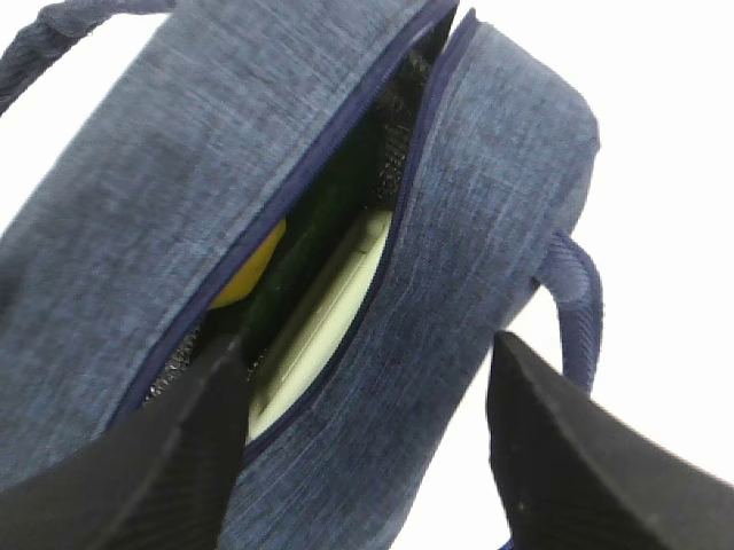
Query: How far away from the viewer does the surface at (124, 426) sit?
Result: Close to 8.2cm.
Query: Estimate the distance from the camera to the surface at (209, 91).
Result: Looks like 13.7cm.
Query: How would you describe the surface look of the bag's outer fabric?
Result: It has a mottled, heathered look with lighter and darker flecks.
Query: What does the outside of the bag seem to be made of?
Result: Woven fabric, like denim or canvas
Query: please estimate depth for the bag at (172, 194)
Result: 14.1cm.
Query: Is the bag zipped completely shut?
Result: No, the bag is open and things can be seen inside it.
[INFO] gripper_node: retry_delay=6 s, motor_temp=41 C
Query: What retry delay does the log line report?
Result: 6 s
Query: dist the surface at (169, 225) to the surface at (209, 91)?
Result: Approximately 3.5cm.
